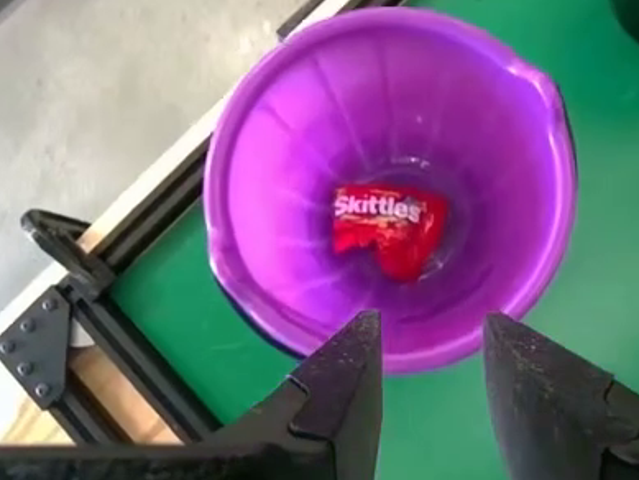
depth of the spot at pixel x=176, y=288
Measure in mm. ~391 millimetres.
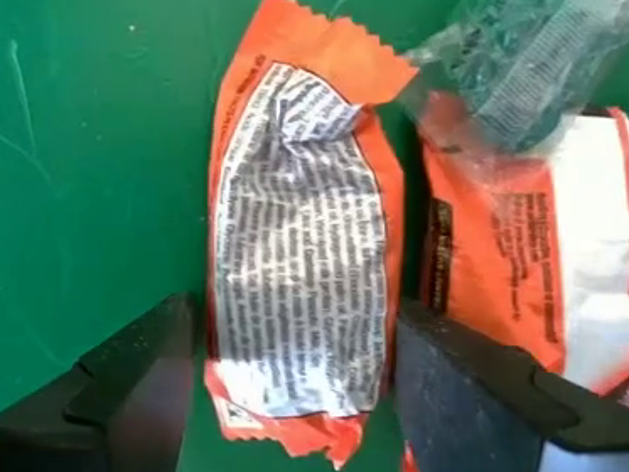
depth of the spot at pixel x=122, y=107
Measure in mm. ~99 millimetres.
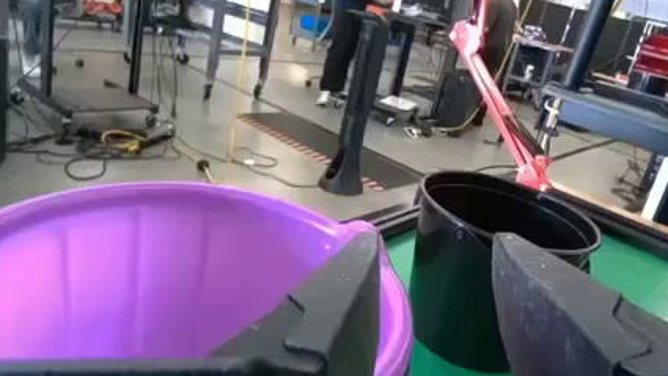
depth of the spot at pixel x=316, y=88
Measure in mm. ~5170 millimetres.
